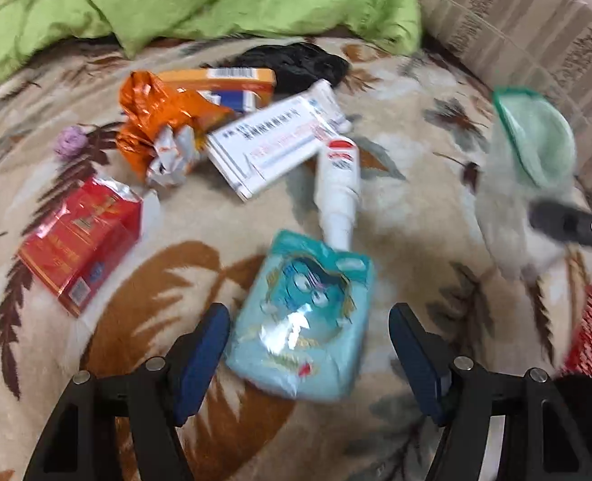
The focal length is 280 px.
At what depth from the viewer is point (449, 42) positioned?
498 millimetres

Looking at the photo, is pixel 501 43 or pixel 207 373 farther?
pixel 501 43

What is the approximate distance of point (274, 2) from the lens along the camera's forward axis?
0.391 metres

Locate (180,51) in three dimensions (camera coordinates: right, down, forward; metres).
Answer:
(-0.180, -0.283, 0.324)

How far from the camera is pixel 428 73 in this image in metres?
0.450

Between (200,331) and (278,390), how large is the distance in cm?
3.9

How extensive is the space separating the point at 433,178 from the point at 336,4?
47.3 cm

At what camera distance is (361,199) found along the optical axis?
20.0 cm

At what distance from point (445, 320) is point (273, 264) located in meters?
0.108

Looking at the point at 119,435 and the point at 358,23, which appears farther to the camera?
the point at 358,23

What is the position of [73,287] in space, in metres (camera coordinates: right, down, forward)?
(-0.112, 0.024, 0.105)

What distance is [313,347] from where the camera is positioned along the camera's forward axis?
4.18 inches

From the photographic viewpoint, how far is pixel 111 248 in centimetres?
12.9

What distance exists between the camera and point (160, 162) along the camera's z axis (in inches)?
5.79

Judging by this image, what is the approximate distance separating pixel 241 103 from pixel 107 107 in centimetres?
16.4

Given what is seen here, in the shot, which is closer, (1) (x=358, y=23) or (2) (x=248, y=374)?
(2) (x=248, y=374)

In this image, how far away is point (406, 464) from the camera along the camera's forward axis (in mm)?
95

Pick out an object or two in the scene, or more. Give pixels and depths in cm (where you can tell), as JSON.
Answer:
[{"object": "striped cushion", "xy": [528, 23]}, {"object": "red packet", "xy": [80, 240], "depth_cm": 11.9}, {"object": "white medicine box", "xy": [275, 145], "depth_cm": 19.1}, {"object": "leaf-pattern blanket", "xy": [402, 186], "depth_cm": 21.5}, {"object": "orange box", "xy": [230, 78], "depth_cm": 19.6}, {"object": "orange wrapper", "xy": [162, 123], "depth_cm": 13.4}]
